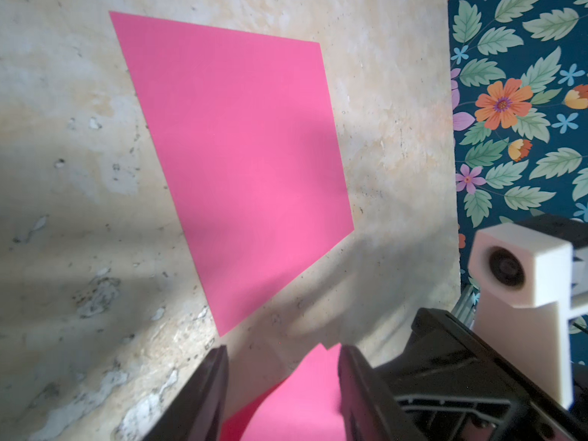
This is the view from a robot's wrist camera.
Hey, is the pink paper near (233,90) within 20 centimeters of your fingertips right now? Answer: Yes.
